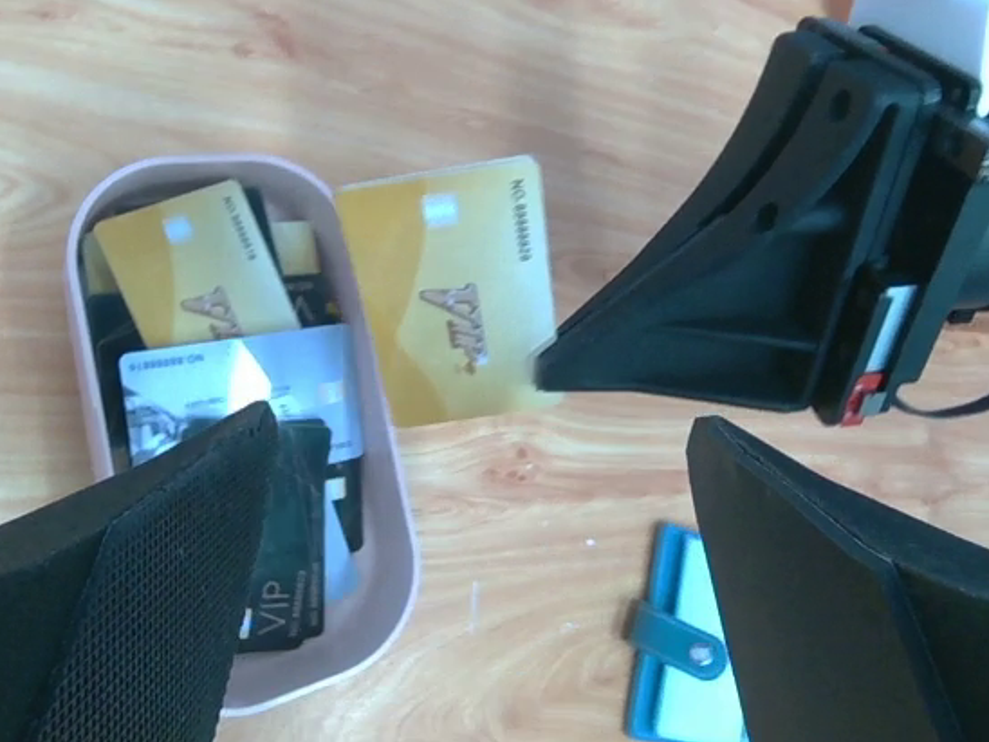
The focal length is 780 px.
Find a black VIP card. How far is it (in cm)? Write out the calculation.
Position in the image: (284, 616)
Endpoints: (280, 648), (289, 421)
Size in the image = sqrt((289 - 280)^2 + (648 - 421)^2) = 227 px
Actual size: about 8.4 cm
Depth = focal length * actual size / size in the image = 780 * 8.4 / 227 = 28.9 cm
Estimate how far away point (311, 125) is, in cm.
34.7
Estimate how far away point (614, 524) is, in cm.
39.4
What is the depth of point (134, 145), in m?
0.31
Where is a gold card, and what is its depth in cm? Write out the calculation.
Position in the image: (443, 228)
Endpoints: (367, 308), (549, 278)
Size in the image = sqrt((549 - 367)^2 + (308 - 278)^2) = 184 px
Actual size: about 5.2 cm
Depth = focal length * actual size / size in the image = 780 * 5.2 / 184 = 22.0 cm
